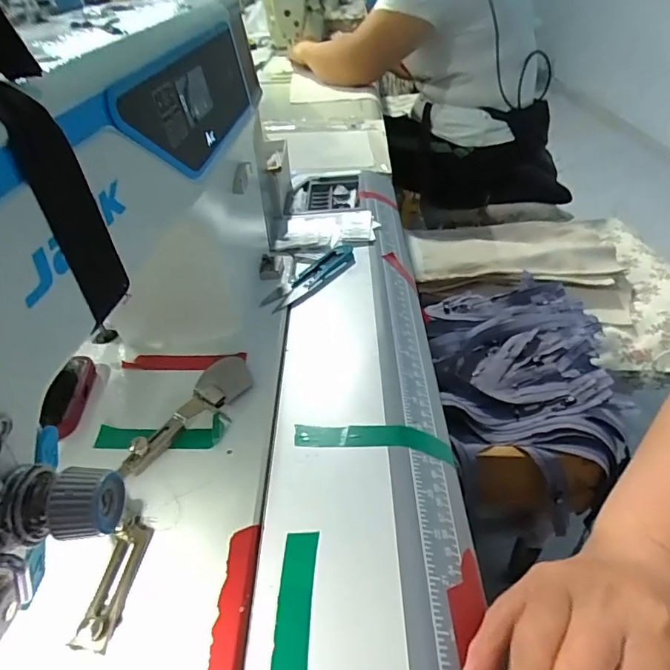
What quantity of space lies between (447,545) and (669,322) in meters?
0.823

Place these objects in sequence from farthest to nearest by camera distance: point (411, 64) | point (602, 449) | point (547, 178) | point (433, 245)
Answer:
point (547, 178), point (411, 64), point (433, 245), point (602, 449)

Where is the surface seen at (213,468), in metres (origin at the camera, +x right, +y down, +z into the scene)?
(-0.075, 0.082, 0.308)

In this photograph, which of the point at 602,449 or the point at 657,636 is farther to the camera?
the point at 602,449

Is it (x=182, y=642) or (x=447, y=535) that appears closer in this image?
(x=182, y=642)

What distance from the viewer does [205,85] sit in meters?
0.320

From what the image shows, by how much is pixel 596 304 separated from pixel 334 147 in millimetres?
560

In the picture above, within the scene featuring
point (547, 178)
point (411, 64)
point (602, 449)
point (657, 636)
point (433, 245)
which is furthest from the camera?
point (547, 178)

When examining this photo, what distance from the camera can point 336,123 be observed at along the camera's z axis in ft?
2.842

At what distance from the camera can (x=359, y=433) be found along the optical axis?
0.323 m

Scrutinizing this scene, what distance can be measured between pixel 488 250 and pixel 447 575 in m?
0.842

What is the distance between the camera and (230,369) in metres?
0.367

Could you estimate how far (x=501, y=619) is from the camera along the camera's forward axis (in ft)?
0.726

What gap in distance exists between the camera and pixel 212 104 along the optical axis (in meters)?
0.326

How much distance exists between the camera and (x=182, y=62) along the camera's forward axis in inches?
11.42

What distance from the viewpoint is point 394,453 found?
0.312 m

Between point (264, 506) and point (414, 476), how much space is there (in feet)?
0.298

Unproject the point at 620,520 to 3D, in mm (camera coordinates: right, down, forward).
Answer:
(161, 104, 279)

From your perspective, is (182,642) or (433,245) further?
(433,245)

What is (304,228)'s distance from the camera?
0.534 m

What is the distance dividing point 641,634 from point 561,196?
1.334 meters

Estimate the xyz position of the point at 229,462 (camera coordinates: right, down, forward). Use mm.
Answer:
(-66, 80, 311)

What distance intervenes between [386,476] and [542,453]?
0.351 meters
